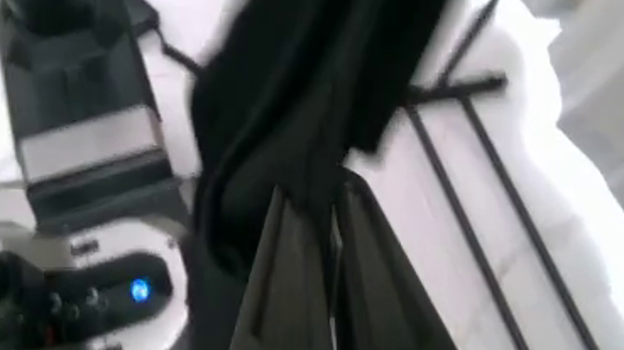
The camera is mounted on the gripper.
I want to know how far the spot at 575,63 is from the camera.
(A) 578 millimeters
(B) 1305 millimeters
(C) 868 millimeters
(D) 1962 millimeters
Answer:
(B)
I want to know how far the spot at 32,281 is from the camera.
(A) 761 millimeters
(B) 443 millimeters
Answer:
(B)
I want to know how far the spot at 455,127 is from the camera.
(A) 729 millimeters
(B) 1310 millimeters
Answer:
(B)
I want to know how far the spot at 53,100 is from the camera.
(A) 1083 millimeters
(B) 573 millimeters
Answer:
(B)
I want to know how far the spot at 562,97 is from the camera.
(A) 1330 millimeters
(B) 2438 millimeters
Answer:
(A)
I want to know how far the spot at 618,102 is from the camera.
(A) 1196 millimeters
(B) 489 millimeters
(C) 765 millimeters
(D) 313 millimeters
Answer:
(A)
